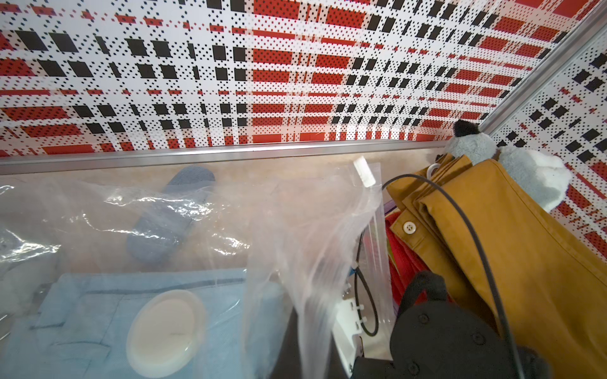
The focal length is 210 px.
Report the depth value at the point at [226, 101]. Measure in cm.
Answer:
41.6
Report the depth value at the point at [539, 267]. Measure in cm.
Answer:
26.8
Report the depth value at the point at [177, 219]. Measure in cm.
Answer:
33.0
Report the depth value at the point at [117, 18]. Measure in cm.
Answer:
27.6
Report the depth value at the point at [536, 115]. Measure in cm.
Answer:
56.2
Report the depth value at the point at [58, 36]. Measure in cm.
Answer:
27.3
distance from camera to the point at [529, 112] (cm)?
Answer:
57.4
